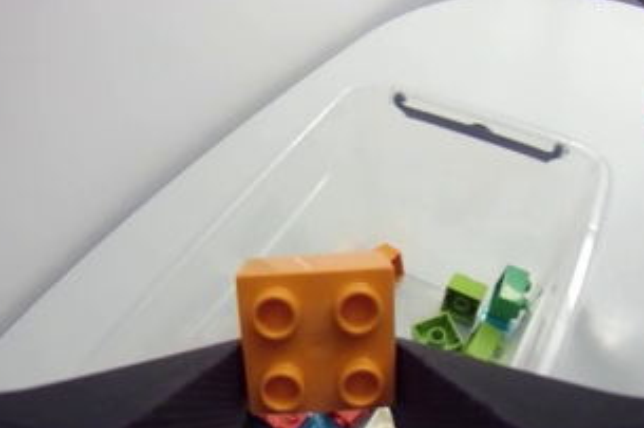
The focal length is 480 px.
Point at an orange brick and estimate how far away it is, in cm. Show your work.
Position in the image: (319, 325)
Endpoints: (241, 337), (392, 326)
Size in the image = √((392 − 241)² + (337 − 326)²) = 151 px
Real size ≈ 3.3 cm
Distance from the camera = focal length × real size / size in the image = 480 × 3.3 / 151 = 10.5 cm
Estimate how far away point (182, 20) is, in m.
0.477
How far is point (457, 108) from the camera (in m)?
0.305
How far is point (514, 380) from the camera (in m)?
0.067
